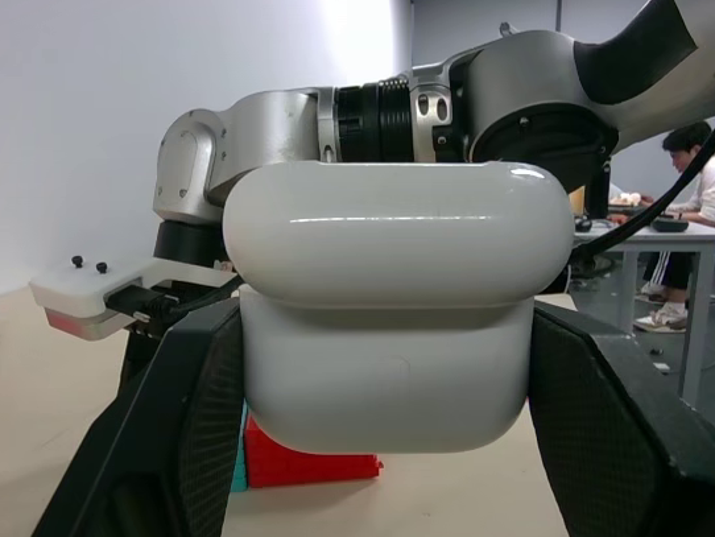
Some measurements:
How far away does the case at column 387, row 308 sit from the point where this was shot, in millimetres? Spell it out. Eighty-three millimetres.
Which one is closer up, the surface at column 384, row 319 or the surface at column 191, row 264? The surface at column 384, row 319.
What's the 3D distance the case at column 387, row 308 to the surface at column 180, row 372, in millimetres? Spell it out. Thirty-three millimetres.
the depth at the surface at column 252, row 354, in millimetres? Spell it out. Eighty-eight millimetres.
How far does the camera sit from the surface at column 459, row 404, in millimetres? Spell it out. Eighty-six millimetres.
